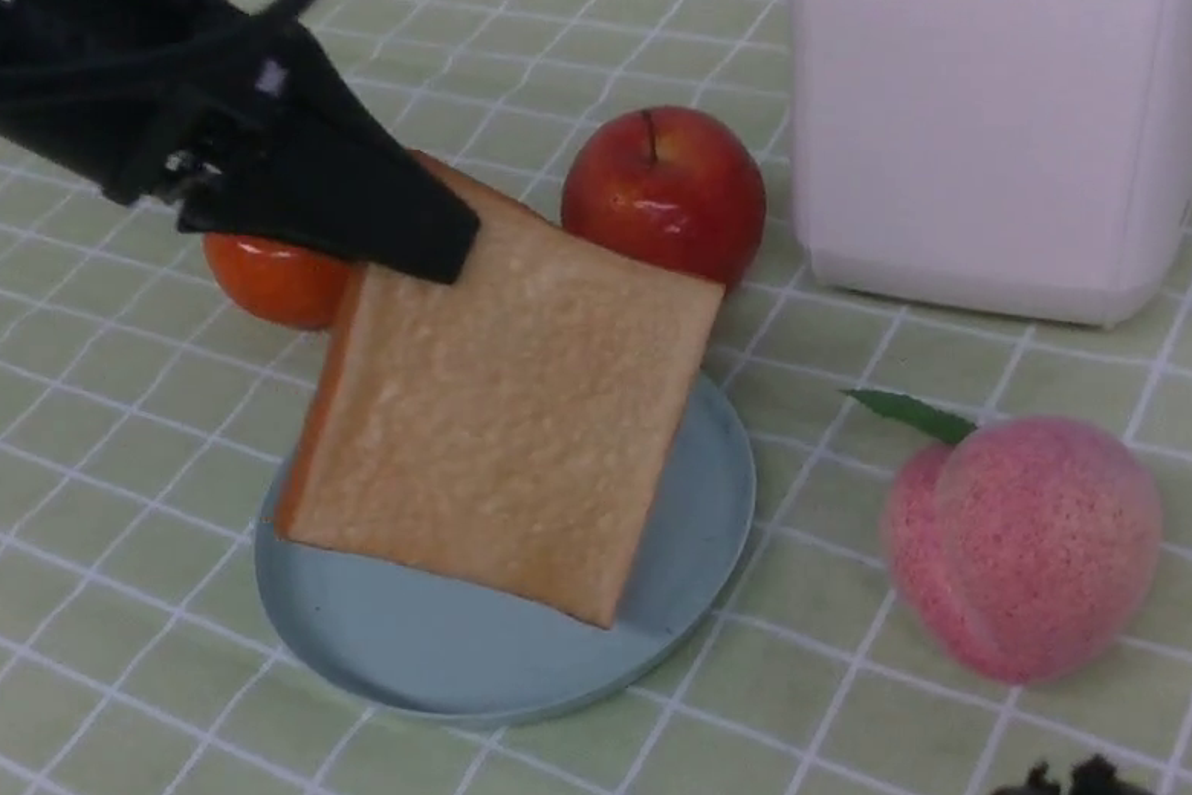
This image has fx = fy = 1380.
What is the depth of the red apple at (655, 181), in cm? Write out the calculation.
True span ≈ 7.6 cm
Opposite edges: (576, 157), (765, 214)
Apparent span = √((765 − 576)² + (214 − 157)²) = 197 px
Depth = focal length × true span ÷ apparent span = 1380 × 7.6 ÷ 197 = 53.2 cm
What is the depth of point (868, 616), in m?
0.46
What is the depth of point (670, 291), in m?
0.42
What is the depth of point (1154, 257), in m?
0.47
